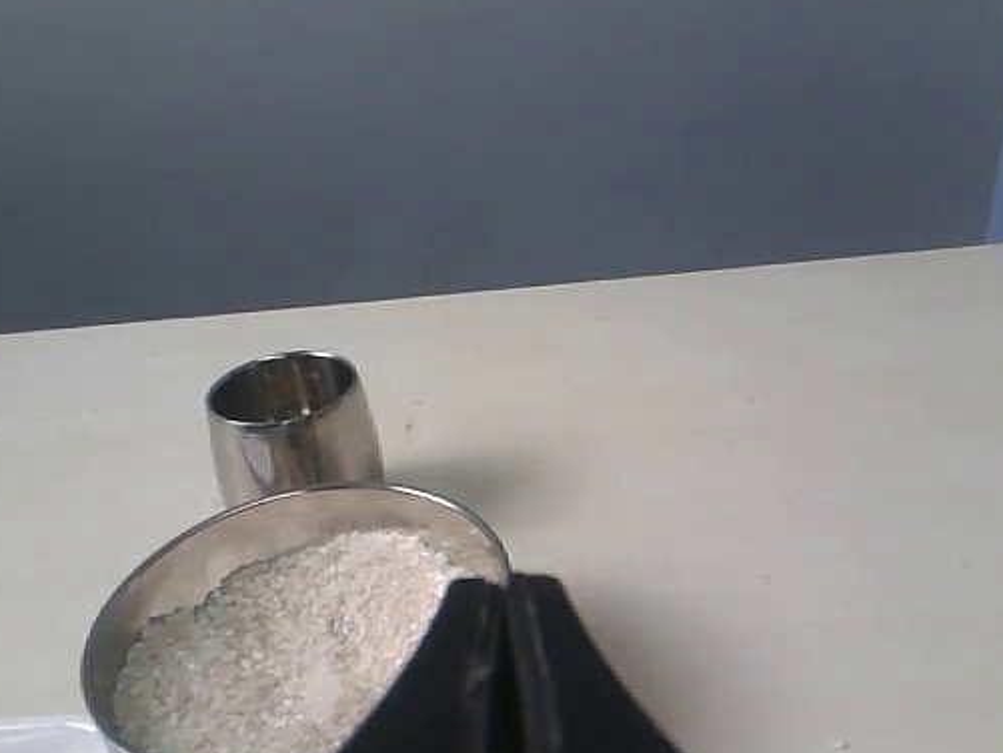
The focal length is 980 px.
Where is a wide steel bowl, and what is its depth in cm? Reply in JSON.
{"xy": [143, 617], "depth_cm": 34.4}
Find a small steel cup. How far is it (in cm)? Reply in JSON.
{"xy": [289, 427], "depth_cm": 41.1}
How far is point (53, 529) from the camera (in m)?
0.493
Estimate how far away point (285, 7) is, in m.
0.813
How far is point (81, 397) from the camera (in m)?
0.617
